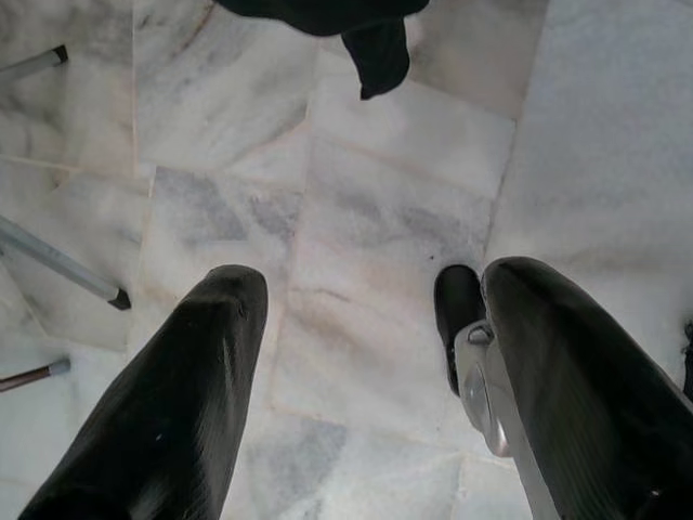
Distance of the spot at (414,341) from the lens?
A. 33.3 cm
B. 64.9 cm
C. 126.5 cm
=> B. 64.9 cm
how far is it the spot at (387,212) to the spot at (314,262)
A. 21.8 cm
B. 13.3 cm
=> B. 13.3 cm
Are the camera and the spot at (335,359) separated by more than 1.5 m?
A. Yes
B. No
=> B. No
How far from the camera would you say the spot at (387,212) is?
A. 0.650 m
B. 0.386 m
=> A. 0.650 m
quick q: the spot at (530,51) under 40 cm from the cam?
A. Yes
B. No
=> B. No
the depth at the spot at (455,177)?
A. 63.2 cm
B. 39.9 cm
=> A. 63.2 cm
